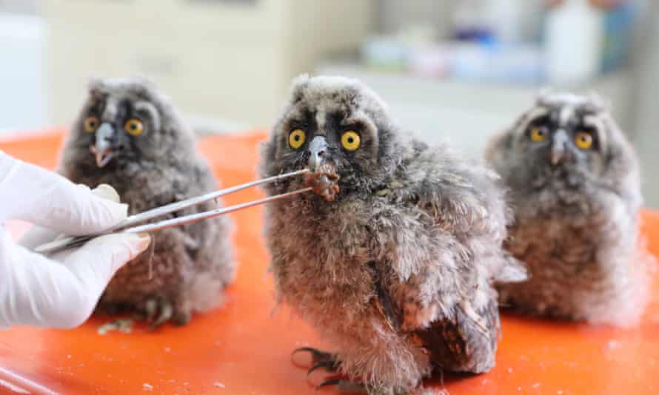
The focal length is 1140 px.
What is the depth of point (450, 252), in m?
0.599
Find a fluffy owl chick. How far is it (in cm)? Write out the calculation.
Position in the image: (147, 181)
Edge pixels: (109, 79), (192, 312)
Apparent size = √((192 − 109)² + (312 − 79)²) = 247 px
Actual size ≈ 15.1 cm
Distance = focal length × actual size / apparent size = 1140 × 15.1 / 247 = 69.7 cm
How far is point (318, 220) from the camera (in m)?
0.608
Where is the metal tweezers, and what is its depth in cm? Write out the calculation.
Position in the image: (176, 206)
Edge pixels: (36, 251), (307, 171)
Apparent size = √((307 − 36)² + (251 − 171)²) = 283 px
Actual size ≈ 14.7 cm
Distance = focal length × actual size / apparent size = 1140 × 14.7 / 283 = 59.2 cm
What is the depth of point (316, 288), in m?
0.607
